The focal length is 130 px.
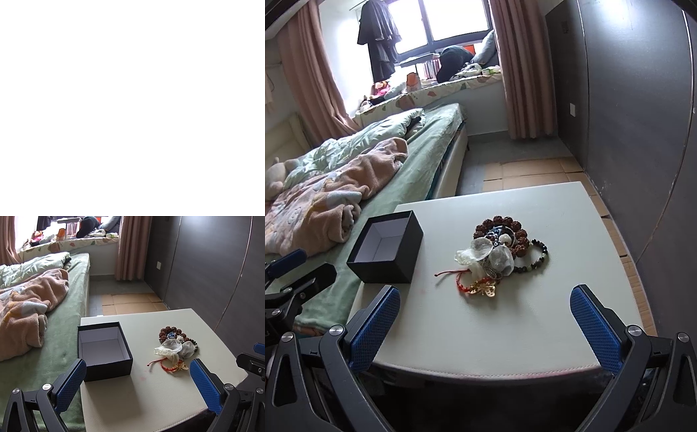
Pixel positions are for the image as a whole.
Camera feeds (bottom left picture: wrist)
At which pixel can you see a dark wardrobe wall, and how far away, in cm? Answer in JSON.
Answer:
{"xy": [219, 261], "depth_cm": 62.0}

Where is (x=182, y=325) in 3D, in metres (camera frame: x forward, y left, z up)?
(0.420, -0.173, -0.006)

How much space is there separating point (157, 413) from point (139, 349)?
16.9 cm

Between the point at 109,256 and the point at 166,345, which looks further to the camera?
the point at 109,256

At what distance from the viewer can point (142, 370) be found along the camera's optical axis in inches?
11.05

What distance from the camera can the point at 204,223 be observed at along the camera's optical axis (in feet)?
2.03

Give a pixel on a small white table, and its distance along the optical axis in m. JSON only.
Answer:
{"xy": [142, 403], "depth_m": 0.218}

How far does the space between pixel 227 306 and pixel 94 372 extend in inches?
31.76

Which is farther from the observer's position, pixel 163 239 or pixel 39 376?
pixel 163 239

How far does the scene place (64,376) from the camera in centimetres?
7.8

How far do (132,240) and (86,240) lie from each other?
2.032 feet

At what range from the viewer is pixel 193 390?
24.0 cm

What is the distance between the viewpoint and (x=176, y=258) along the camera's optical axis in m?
1.08

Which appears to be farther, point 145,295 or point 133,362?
point 145,295

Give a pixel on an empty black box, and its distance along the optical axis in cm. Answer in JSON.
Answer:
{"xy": [103, 351], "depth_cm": 30.9}

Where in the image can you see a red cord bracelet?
(163,364)

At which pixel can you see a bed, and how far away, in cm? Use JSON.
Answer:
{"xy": [32, 307], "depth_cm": 31.1}

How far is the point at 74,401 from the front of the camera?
202 mm

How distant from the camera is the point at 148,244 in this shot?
1569mm

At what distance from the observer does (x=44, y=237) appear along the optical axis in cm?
146.5

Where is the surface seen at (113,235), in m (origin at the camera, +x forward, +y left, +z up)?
(1.434, 0.271, 1.213)

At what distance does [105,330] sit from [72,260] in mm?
1098
